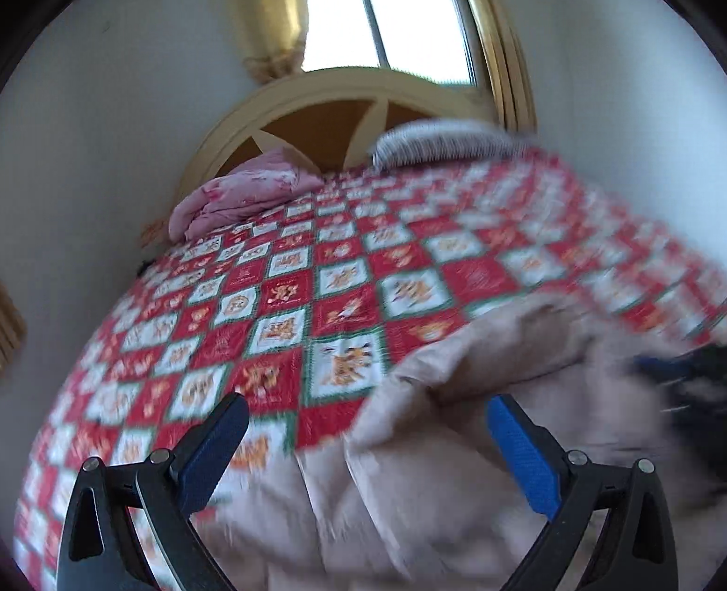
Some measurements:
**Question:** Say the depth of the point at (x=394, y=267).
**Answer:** 0.39m

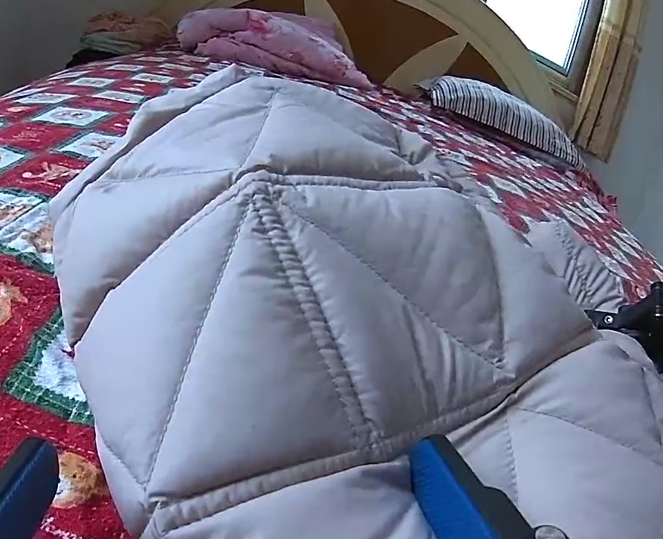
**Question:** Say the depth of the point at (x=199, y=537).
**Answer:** 0.08m

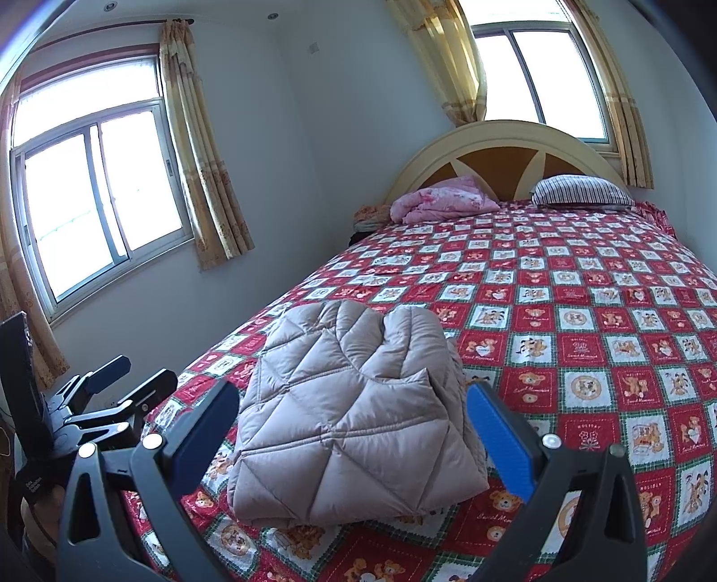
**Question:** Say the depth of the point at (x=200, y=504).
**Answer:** 0.23m

